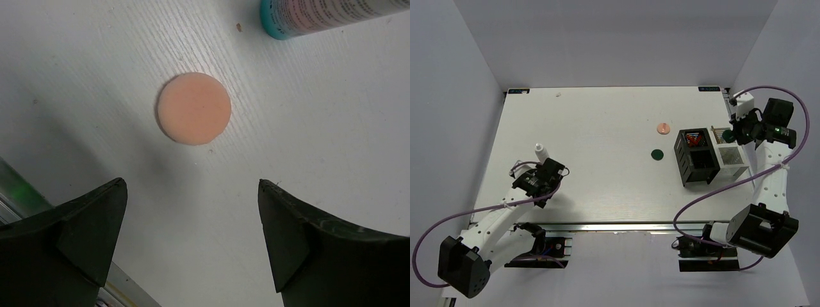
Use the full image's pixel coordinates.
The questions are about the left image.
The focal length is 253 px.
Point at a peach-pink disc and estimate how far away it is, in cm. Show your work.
Pixel: (194, 108)
Opposite edges: (156, 102), (231, 114)
Apparent size = √((231 − 156)² + (114 − 102)²) = 76 px
Real size ≈ 6.2 cm
Depth = focal length × real size / apparent size = 253 × 6.2 / 76 = 20.6 cm
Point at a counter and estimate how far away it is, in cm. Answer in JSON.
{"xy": [333, 134], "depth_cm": 25.6}
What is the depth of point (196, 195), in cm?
23.4
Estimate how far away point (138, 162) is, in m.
0.21
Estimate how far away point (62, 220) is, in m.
0.08
